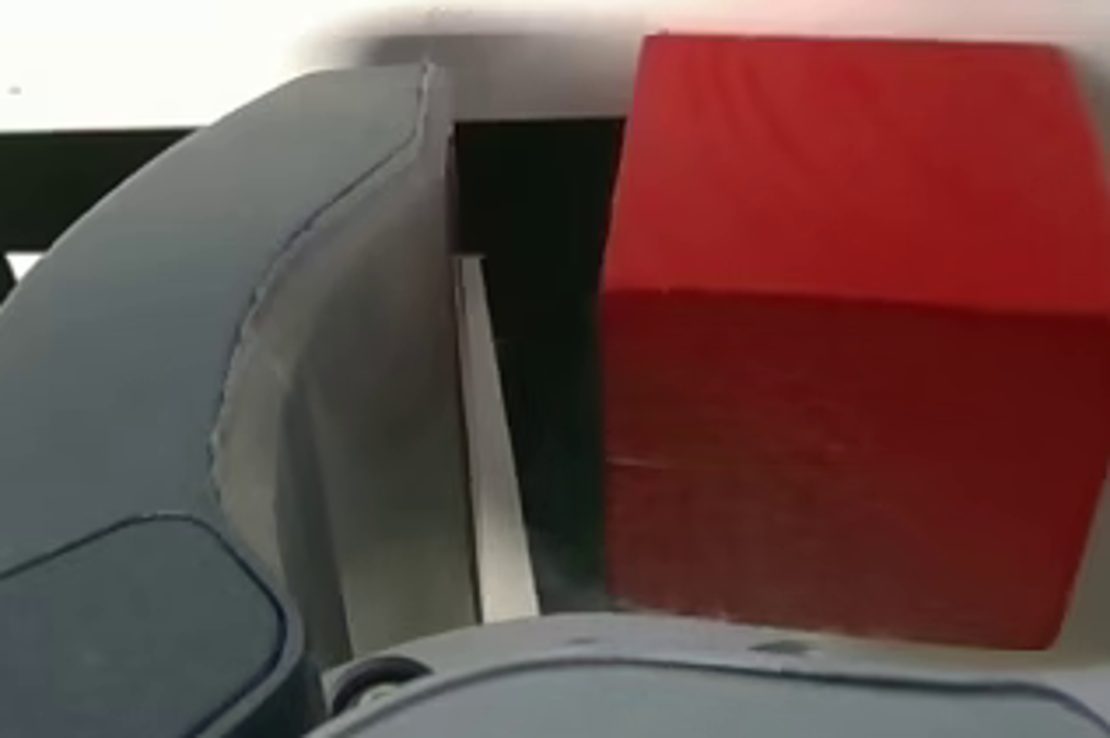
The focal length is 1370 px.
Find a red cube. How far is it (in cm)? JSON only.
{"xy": [877, 306], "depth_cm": 10.1}
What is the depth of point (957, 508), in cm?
10.9
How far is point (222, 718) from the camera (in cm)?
6.5
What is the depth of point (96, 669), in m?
0.067
